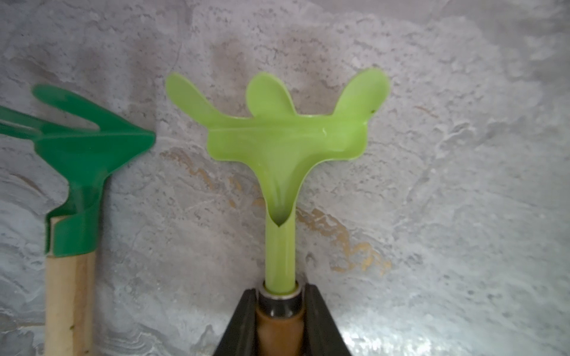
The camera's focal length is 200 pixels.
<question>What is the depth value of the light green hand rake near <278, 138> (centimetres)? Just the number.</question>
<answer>9.1</answer>
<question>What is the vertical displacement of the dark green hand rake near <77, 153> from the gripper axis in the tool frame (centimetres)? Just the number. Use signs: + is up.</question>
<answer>5.4</answer>
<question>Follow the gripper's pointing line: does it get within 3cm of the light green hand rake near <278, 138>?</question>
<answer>nope</answer>
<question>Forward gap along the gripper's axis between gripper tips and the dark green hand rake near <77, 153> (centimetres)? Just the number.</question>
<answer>3.6</answer>
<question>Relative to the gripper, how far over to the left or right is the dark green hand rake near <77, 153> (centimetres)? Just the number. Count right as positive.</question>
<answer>-10.5</answer>
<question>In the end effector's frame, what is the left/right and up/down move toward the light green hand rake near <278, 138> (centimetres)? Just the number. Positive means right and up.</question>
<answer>[-0.1, 6.4]</answer>
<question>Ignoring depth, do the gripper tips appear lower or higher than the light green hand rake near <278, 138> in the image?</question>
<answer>lower</answer>
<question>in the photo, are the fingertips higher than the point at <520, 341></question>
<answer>yep</answer>
